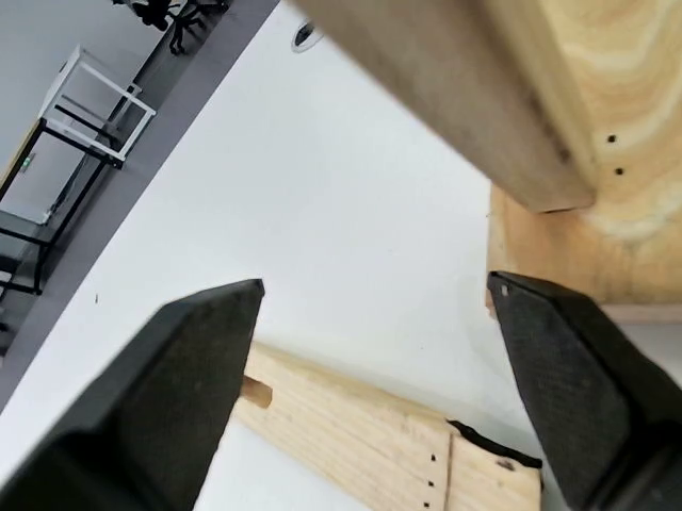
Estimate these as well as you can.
[request] What depth does the camera see the surface at column 201, row 361 at, in cm? Return JSON.
[reply] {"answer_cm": 6.7}
[request] Looking at this photo, what's the depth of the surface at column 551, row 215, in cm? Return JSON.
[reply] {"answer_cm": 11.0}
[request] For this image, determine the depth of the surface at column 258, row 369. (Unit: cm) Return JSON.
[reply] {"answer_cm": 17.9}
[request] Find the distance between the surface at column 456, row 301 and the surface at column 201, row 361. (Unit: cm) Return JSON.
[reply] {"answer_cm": 11.5}
[request] Need depth of the surface at column 103, row 274 from the camera. (Unit: cm) Return JSON.
[reply] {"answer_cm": 41.6}
[request] Am I right that the surface at column 508, row 100 is closer to the camera than the surface at column 456, row 301, or not? Return JSON.
[reply] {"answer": true}
